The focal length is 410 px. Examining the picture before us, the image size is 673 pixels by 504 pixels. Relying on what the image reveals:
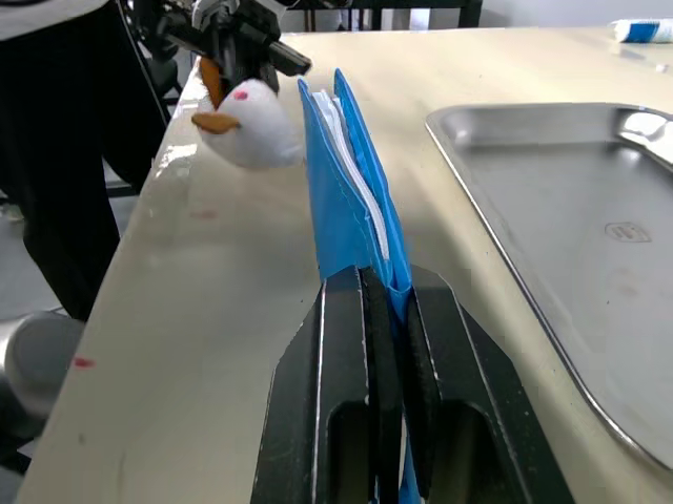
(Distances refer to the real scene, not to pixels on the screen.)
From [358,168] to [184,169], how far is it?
0.741ft

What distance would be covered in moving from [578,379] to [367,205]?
111 millimetres

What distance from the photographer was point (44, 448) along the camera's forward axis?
0.148m

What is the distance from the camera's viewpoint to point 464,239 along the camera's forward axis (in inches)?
9.53

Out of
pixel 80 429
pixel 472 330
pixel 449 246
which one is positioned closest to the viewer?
pixel 472 330

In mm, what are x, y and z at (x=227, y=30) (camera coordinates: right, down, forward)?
(-70, -142, 267)

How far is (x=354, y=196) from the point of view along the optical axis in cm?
11.5

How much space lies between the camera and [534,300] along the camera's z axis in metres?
0.182

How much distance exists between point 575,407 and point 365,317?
0.441 ft

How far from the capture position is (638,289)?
21.2 centimetres

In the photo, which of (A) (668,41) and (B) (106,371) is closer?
(B) (106,371)

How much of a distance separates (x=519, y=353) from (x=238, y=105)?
0.201m

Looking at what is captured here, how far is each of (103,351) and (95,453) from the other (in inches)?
1.96

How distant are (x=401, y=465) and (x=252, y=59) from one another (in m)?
0.278

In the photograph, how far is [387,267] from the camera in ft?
0.276

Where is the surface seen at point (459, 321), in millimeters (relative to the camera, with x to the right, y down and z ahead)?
(21, 13, 69)

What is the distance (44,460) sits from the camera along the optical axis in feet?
0.473

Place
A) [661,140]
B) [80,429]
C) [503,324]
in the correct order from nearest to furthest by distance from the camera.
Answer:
1. [80,429]
2. [503,324]
3. [661,140]

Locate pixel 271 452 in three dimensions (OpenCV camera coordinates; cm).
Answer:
(-0.9, 2.9, 5.7)

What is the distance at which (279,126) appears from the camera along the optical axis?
0.829 ft

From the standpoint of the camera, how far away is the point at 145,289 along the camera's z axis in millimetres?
217

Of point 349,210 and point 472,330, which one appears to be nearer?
point 472,330

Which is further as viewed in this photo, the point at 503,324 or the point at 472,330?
the point at 503,324
